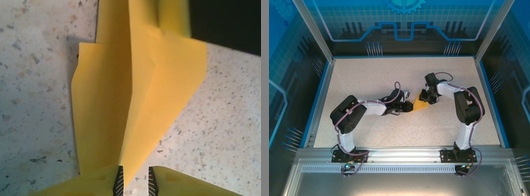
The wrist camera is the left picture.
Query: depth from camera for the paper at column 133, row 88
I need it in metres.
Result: 0.128 m
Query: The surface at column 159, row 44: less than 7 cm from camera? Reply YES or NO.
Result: NO
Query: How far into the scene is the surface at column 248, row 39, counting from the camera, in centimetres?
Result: 8.7 cm
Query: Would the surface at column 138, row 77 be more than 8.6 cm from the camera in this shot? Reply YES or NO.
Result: YES
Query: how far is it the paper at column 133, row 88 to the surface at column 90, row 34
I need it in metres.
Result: 0.037 m
